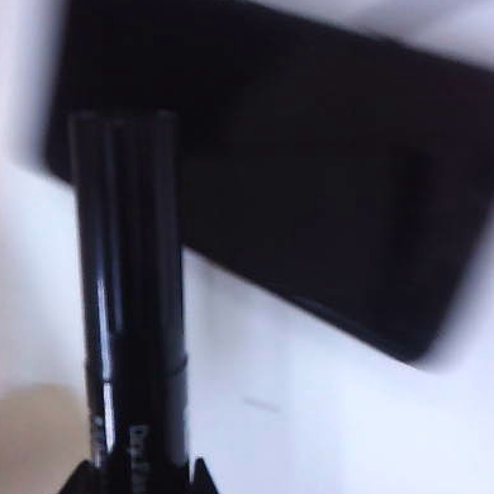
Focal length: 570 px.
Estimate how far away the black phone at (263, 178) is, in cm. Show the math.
True size ≈ 8.1 cm
Endpoints: (237, 272), (308, 19)
Size in pixels = √((308 − 237)² + (272 − 19)²) = 263 px
Depth = focal length × true size / size in pixels = 570 × 8.1 / 263 = 17.6 cm
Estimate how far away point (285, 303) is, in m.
0.196
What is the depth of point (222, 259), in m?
0.196
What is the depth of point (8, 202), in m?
0.267
